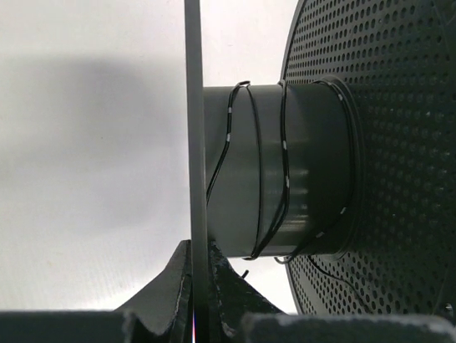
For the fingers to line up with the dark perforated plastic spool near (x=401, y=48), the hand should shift 6.5 cm right.
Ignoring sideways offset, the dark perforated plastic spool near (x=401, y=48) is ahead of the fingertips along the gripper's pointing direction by 3.5 cm.
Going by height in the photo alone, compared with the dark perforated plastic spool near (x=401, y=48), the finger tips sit lower.
